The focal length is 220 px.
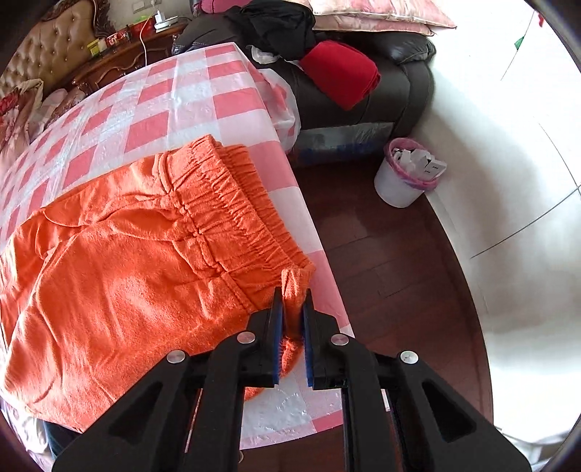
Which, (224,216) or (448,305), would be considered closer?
(224,216)

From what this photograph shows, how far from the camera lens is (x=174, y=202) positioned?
0.13m

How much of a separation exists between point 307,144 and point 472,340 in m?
1.08

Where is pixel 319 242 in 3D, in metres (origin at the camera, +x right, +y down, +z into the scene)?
(0.019, 0.001, 0.158)

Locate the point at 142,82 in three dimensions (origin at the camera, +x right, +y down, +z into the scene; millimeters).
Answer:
(-256, -270, 245)

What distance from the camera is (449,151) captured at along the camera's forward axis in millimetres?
661

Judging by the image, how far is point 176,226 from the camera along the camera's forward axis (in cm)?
12.8

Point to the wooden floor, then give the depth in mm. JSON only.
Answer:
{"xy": [392, 272], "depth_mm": 782}

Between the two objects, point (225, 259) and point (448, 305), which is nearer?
point (225, 259)

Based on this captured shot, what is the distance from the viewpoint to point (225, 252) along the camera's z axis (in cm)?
12.8

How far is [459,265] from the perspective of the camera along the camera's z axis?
31.49 inches

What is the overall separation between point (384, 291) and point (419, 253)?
0.24 m

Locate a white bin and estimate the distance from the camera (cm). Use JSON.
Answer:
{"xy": [403, 177], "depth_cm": 70.0}

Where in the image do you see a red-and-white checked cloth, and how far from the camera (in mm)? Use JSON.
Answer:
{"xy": [174, 97], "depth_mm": 219}

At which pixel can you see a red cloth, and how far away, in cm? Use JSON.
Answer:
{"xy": [341, 76], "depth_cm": 43.7}

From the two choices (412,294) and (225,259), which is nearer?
(225,259)

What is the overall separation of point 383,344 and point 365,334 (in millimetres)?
84

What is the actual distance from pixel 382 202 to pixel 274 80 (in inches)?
25.77

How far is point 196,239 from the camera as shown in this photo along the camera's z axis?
0.420ft

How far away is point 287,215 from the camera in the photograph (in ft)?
0.53

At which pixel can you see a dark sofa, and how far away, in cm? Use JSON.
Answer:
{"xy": [396, 90], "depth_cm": 54.9}

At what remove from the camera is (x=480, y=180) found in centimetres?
56.8
